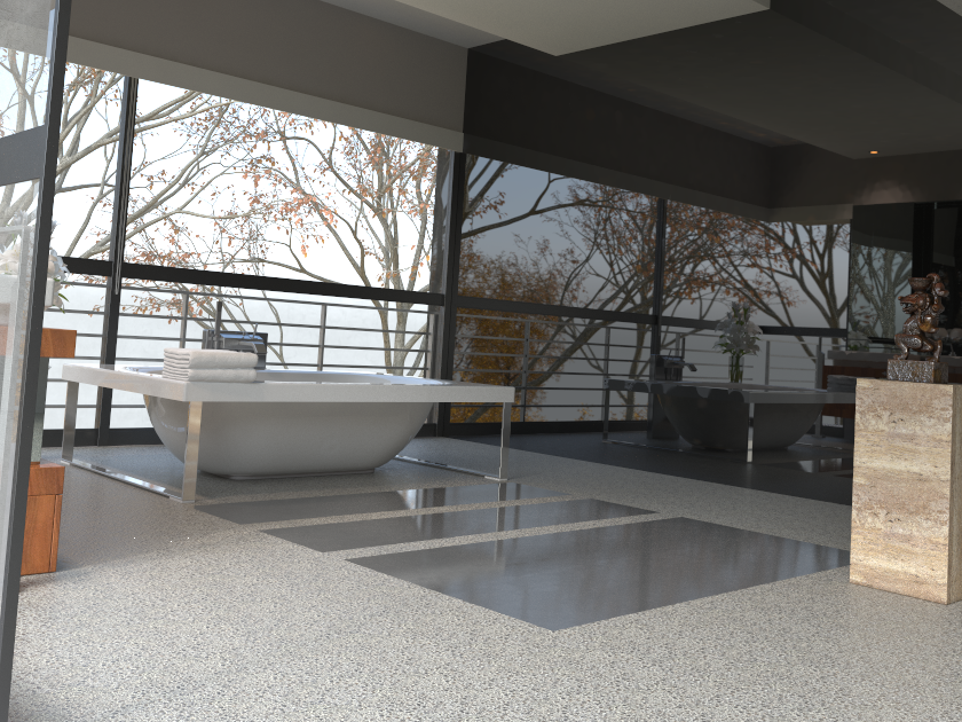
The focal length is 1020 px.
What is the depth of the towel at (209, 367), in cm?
445.0
